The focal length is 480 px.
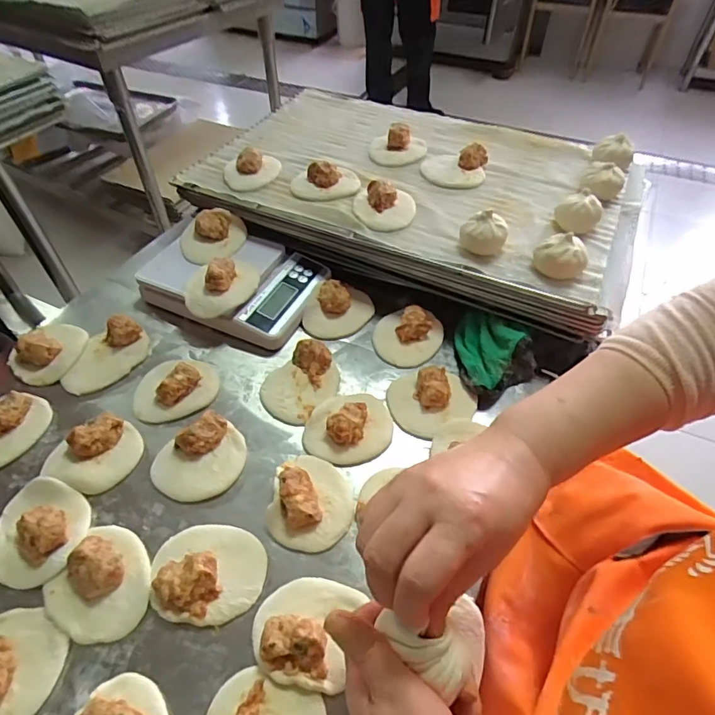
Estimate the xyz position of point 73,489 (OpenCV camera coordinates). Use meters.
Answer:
(-0.271, 0.126, 0.460)

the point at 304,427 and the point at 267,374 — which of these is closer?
the point at 304,427

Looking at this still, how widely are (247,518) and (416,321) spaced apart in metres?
0.299

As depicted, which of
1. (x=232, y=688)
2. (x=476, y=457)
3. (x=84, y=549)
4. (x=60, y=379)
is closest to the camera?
(x=476, y=457)

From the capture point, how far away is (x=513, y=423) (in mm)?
321

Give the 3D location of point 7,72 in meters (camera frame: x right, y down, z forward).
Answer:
(-0.678, -0.551, 0.933)

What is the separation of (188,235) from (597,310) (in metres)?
0.534

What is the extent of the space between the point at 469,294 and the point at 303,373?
0.226m

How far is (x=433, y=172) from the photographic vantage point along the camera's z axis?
2.413ft

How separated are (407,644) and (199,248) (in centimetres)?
56.6

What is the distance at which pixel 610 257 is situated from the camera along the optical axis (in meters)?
0.587

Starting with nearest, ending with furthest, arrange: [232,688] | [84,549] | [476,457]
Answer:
[476,457], [232,688], [84,549]

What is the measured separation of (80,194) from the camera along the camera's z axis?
6.407 feet

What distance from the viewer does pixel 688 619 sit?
0.247m

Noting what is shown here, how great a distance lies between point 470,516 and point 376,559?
0.179ft

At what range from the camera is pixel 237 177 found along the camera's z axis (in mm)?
696

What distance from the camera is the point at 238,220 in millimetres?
680

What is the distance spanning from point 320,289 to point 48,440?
0.351 meters

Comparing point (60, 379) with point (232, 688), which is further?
point (60, 379)

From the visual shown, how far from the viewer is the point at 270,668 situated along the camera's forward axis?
362mm

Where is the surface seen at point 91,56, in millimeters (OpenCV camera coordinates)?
(-700, -793, 1270)

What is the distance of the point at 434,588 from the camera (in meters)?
0.240

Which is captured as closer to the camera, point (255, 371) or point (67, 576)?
point (67, 576)
